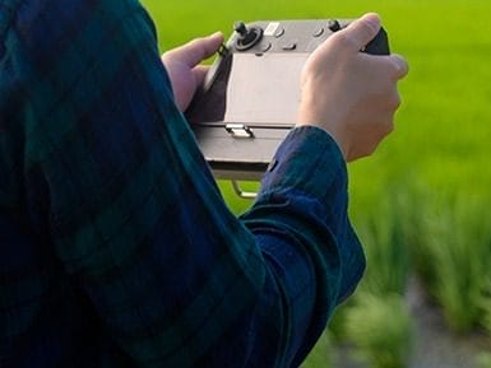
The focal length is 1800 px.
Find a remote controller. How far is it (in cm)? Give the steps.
Pixel: (256, 92)
Opposite edges: (205, 158), (330, 18)
Span in pixels = √((330 − 205)² + (158 − 18)²) = 188 px
True span ≈ 17.7 cm
Depth = focal length × true span / span in pixels = 1800 × 17.7 / 188 = 169.5 cm
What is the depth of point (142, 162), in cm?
134.1
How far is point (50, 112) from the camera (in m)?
1.312
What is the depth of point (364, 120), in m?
1.591
